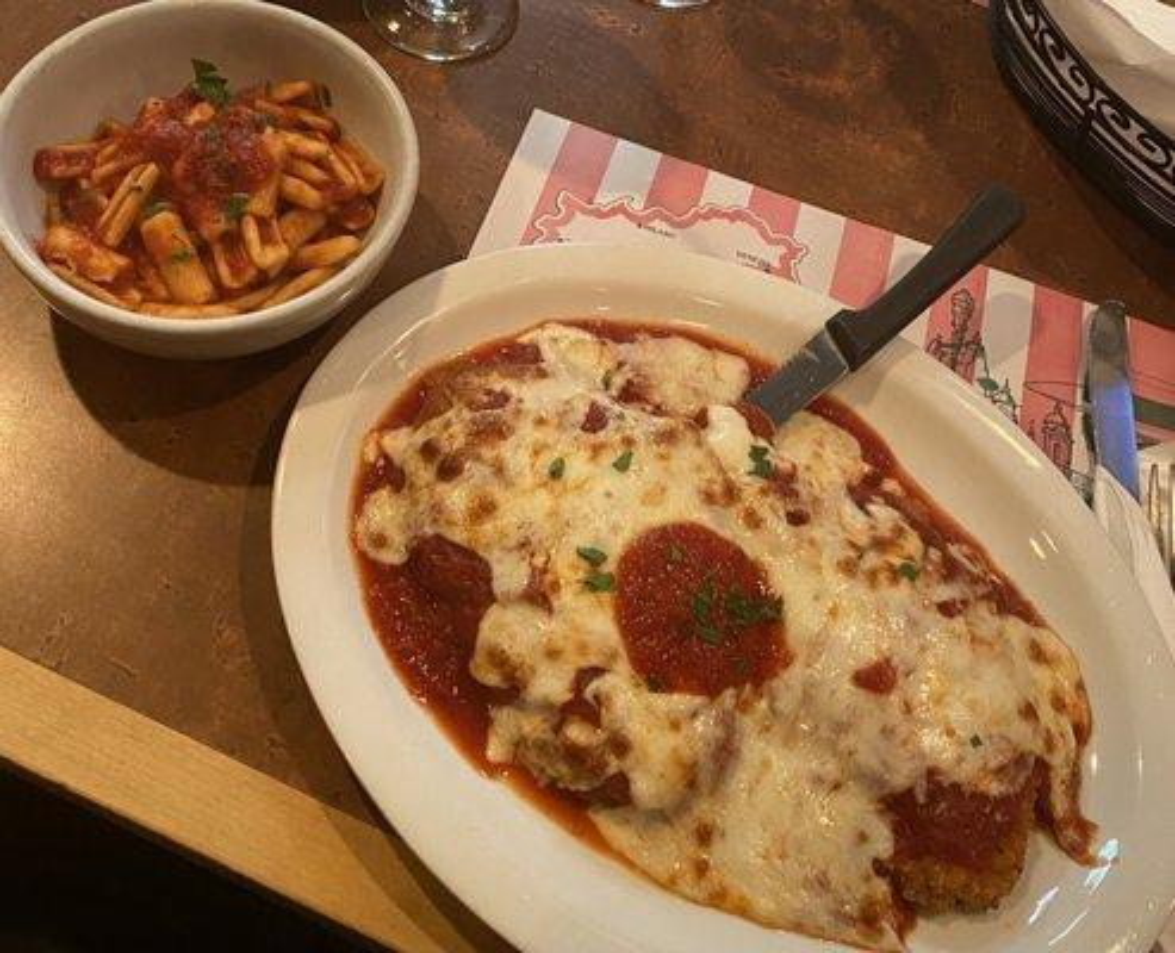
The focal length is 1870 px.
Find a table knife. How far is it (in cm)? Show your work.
Position in the image: (890, 308)
Opposite edges: (766, 410), (1018, 198)
Size in pixels = sqrt((1018 - 766)^2 + (410 - 198)^2) = 329 px
Physical size: about 12.5 cm
Depth = focal length * physical size / size in pixels = 1870 * 12.5 / 329 = 71.0 cm
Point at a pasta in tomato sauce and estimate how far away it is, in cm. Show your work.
Position in the image: (208, 201)
Opposite edges: (46, 227), (382, 170)
Size in pixels = sqrt((382 - 46)^2 + (227 - 170)^2) = 341 px
Physical size: about 12.0 cm
Depth = focal length * physical size / size in pixels = 1870 * 12.0 / 341 = 65.8 cm
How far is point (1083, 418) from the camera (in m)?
0.758
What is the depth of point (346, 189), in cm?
67.1
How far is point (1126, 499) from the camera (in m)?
0.721
